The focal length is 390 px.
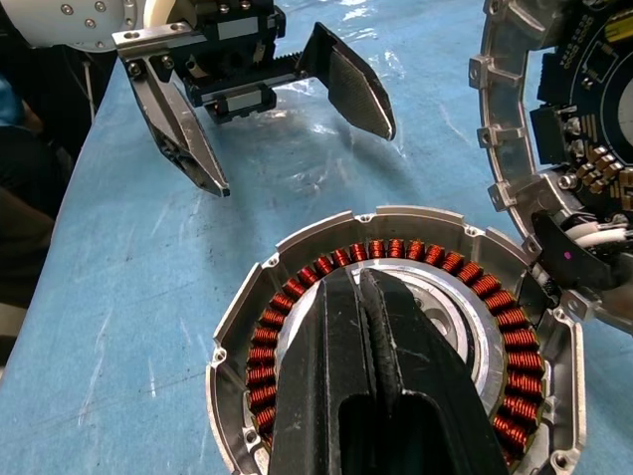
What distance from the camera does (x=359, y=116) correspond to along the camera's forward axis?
18.6 cm

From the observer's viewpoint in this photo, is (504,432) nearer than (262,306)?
Yes

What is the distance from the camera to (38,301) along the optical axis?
193mm

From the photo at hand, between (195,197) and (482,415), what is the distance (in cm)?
19.8

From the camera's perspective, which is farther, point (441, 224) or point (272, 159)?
point (272, 159)

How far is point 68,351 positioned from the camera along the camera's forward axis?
0.545ft

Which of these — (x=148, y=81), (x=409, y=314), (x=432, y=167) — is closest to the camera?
(x=409, y=314)

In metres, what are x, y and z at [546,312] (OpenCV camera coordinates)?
(0.062, 0.020, 0.105)

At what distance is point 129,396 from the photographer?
0.145 metres

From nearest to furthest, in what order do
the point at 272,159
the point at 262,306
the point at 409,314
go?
the point at 409,314 < the point at 262,306 < the point at 272,159

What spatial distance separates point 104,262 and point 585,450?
8.38 inches

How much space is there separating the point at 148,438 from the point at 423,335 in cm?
11.0

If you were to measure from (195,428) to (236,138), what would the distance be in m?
0.179

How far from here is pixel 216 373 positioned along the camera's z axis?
0.110m

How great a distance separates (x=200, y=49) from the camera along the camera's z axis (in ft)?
0.588

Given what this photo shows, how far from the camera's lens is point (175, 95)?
0.515ft

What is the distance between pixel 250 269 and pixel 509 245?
10.6 cm

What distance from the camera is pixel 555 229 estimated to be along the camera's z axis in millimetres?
96

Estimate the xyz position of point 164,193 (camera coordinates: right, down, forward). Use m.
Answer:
(-0.091, -0.026, 0.235)

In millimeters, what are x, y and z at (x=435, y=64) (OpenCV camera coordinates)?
(85, -124, 283)

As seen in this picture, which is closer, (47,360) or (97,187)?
(47,360)

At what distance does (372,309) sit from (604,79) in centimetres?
6.9

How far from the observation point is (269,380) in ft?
0.363
